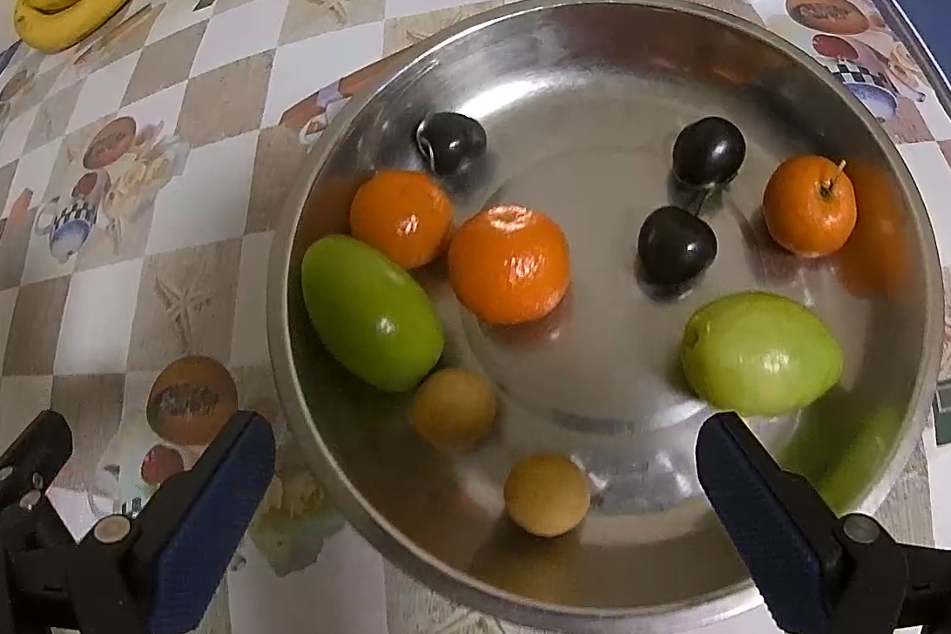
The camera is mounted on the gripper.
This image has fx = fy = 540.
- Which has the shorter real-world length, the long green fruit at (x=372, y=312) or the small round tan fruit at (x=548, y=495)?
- The small round tan fruit
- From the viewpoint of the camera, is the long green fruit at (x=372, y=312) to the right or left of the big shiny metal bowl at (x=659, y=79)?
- Left
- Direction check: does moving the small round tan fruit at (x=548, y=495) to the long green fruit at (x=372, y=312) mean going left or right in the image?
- Left
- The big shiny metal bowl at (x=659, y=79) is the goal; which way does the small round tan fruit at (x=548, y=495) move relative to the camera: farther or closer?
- Farther
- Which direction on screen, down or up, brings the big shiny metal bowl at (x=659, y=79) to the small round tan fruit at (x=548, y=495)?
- Down
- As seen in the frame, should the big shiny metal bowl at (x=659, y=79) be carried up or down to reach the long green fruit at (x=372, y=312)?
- Down
